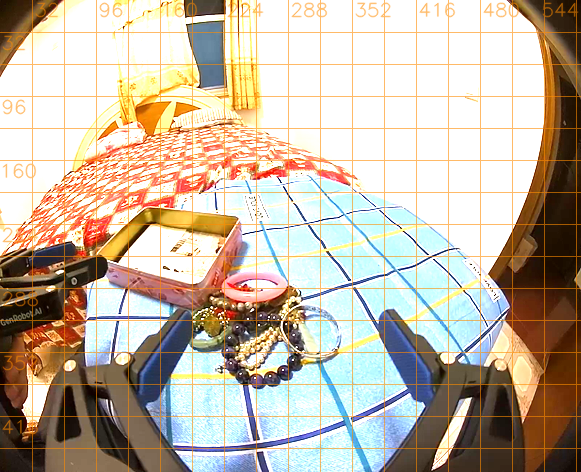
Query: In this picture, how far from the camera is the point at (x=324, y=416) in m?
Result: 0.148
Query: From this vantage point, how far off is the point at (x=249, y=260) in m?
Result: 0.324
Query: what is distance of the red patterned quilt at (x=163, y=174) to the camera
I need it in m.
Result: 0.640
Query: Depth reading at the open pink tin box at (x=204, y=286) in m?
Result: 0.233
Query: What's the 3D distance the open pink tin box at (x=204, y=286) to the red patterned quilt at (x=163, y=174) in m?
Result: 0.588
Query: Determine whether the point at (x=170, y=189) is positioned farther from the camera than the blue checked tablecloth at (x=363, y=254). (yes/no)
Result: yes
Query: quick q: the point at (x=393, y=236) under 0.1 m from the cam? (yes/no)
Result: no
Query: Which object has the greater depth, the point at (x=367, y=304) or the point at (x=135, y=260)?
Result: point at (x=135, y=260)
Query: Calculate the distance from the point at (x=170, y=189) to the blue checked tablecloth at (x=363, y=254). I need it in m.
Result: 0.512
